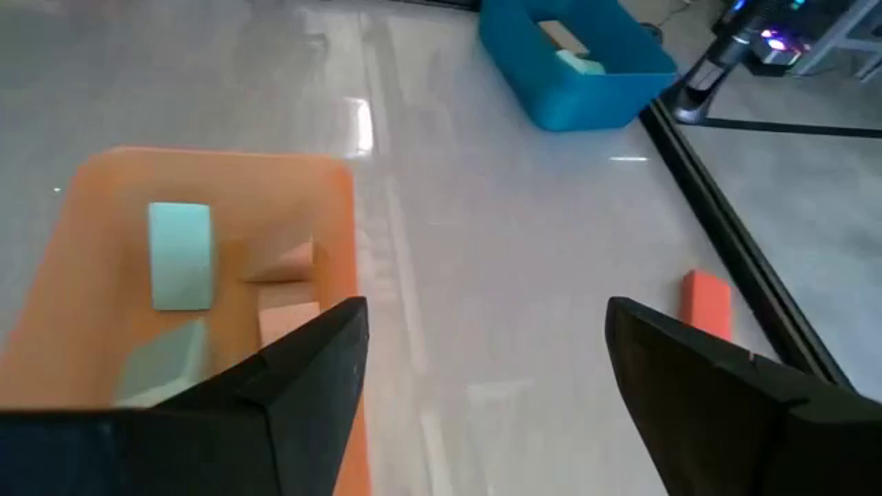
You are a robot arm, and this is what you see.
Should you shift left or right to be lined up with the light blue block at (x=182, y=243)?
Left.
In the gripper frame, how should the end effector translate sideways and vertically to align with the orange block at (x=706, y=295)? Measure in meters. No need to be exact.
0.18 m to the right; 0.09 m down.
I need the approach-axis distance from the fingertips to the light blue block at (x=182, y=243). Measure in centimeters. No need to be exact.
13 cm.
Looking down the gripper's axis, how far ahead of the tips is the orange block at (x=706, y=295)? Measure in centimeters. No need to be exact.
19 cm.
